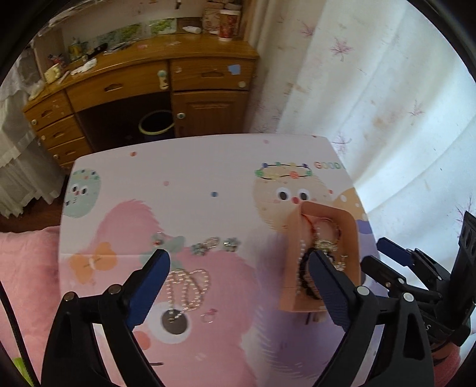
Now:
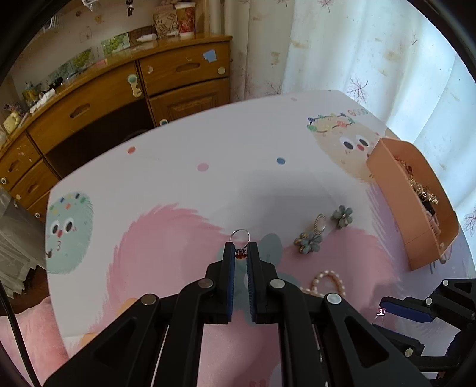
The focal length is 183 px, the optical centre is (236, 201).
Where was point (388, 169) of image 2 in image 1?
[293, 228]
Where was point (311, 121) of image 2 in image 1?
[264, 166]
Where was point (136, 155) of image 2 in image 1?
[135, 159]
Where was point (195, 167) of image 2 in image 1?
[162, 182]
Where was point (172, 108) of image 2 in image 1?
[190, 105]
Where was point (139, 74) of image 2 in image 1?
[169, 71]
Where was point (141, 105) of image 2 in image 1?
[166, 95]
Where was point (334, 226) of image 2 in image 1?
[224, 248]
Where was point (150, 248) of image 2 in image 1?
[123, 220]
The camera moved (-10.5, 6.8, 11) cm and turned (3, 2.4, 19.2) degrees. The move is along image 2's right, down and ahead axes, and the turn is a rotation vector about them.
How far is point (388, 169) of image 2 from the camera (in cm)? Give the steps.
In image 1: (293, 228)
Lens distortion: too large to triangulate
Estimated depth ≈ 17.5 cm
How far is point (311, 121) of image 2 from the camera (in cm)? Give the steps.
In image 1: (264, 166)
Lens distortion: too large to triangulate
Estimated depth ≈ 26.3 cm
